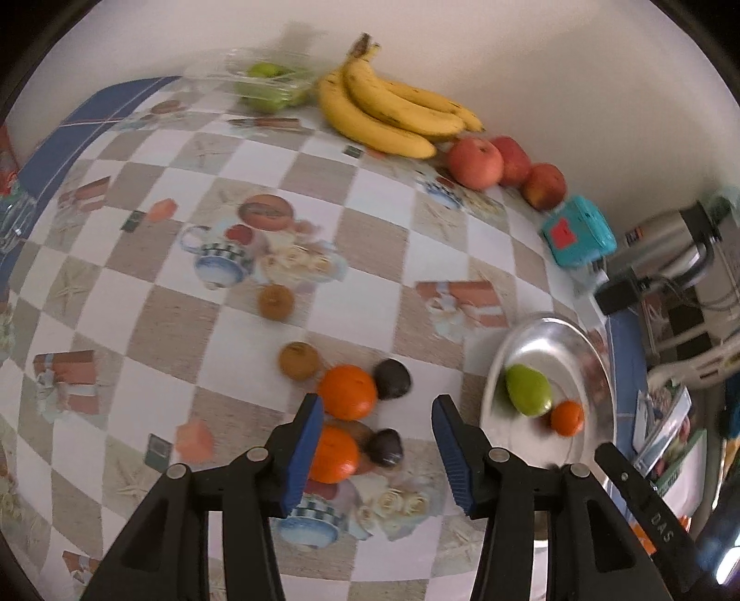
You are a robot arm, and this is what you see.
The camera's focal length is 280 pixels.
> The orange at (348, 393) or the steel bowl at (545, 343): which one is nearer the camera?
the orange
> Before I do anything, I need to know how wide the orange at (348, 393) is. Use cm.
Roughly 3.7 cm.
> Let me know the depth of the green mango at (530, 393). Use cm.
About 21.3 cm from the camera.
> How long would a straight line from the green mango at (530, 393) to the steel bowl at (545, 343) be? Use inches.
The distance is about 3.2 in.
